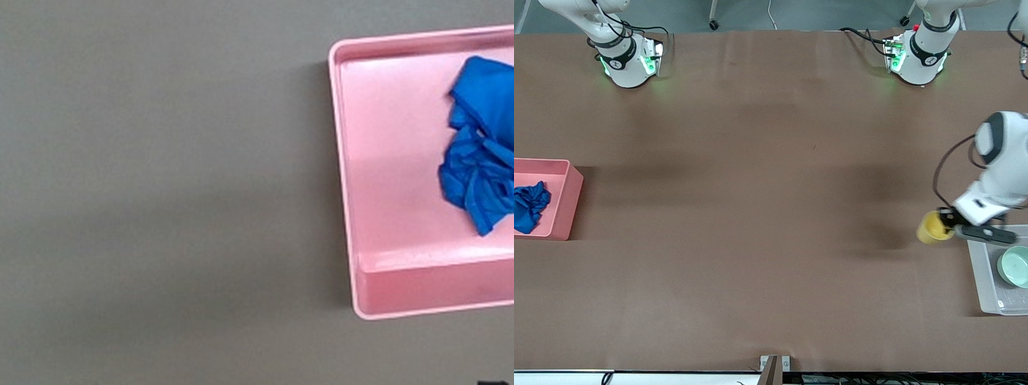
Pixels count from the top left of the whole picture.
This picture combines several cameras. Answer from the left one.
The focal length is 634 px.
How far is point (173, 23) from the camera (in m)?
0.613
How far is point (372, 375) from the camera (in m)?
0.664
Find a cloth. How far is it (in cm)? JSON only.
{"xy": [498, 144], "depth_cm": 59.2}
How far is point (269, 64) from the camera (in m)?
0.619
